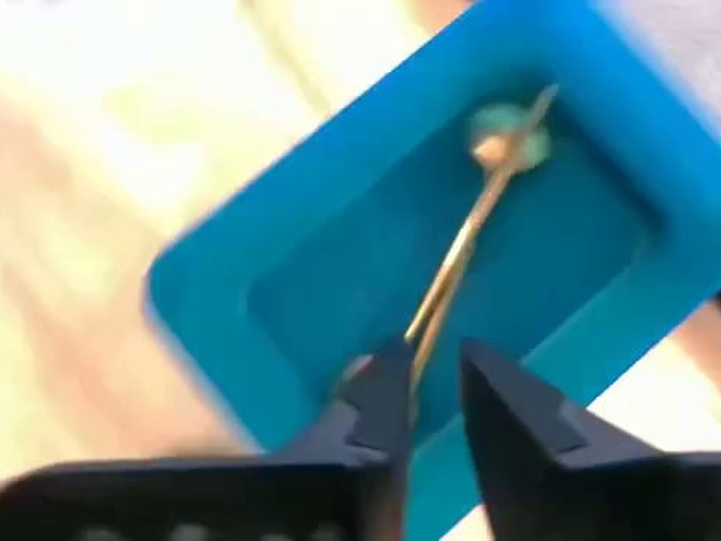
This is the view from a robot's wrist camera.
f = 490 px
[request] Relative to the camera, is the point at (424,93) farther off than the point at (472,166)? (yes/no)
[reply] No.
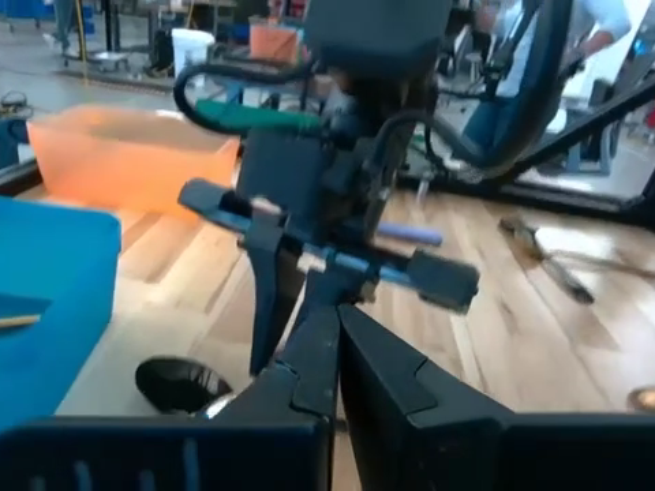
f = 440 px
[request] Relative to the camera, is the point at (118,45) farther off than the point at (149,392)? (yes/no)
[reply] Yes.
